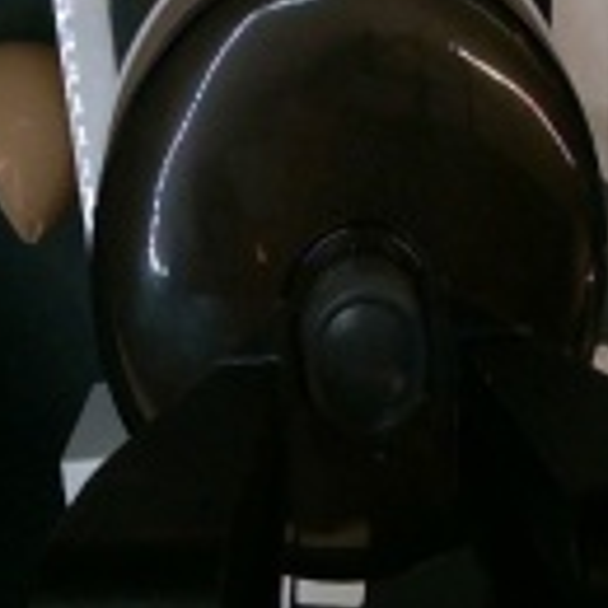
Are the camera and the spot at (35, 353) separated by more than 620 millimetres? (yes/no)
No.
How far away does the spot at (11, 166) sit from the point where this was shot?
Maybe 201 millimetres.
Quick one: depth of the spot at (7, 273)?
It's 256 millimetres away.
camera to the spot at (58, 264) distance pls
The camera is 254 millimetres from the spot at (58, 264).
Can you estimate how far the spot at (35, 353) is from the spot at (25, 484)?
~43 millimetres
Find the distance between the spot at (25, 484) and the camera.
Its depth is about 285 millimetres.
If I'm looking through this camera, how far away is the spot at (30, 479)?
Approximately 284 millimetres.
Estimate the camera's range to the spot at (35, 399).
The spot at (35, 399) sits about 272 millimetres away.
